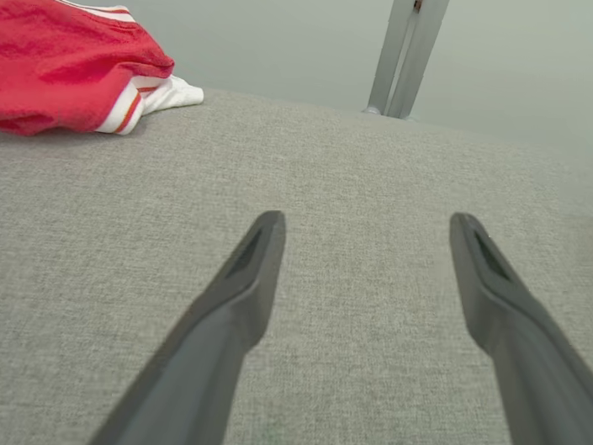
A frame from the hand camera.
Estimate the distance between the camera and the spot at pixel 50,235.
213 mm
distance from camera to the spot at pixel 87,251?
208 mm
Out of the spot at pixel 511,73 and the spot at pixel 89,166, which is closer in?
the spot at pixel 89,166
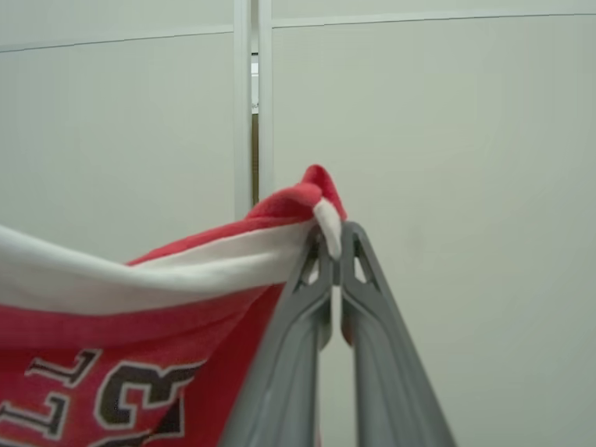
Estimate the distance between the camera and the spot at pixel 27,7.
915 mm
distance from camera to the spot at pixel 171,214?
855 mm
Out of the spot at pixel 16,102 and the spot at pixel 464,370, which is closer in?
the spot at pixel 464,370
